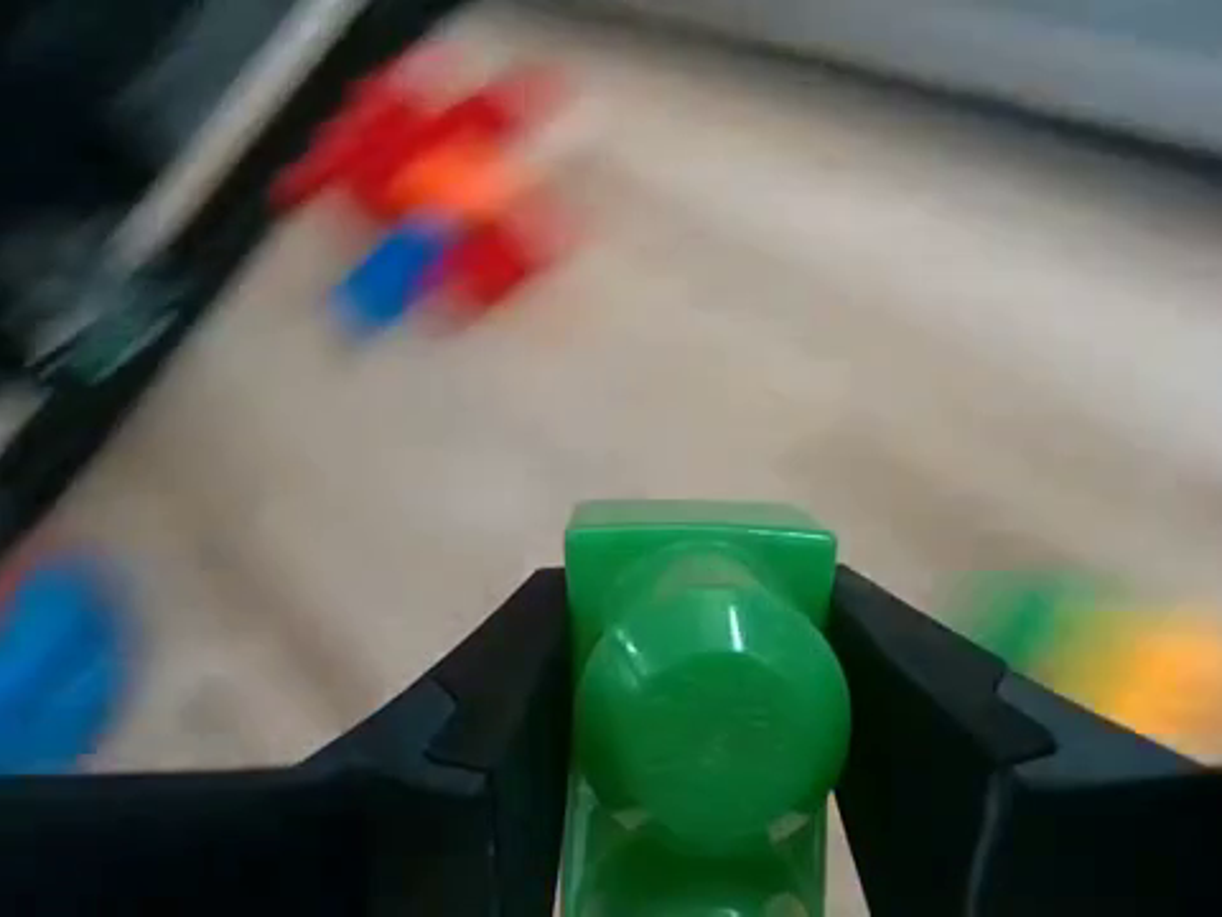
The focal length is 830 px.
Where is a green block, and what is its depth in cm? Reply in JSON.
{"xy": [701, 689], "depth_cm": 7.4}
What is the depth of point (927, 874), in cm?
7.0
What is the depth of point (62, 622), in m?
0.43
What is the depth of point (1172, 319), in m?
0.26
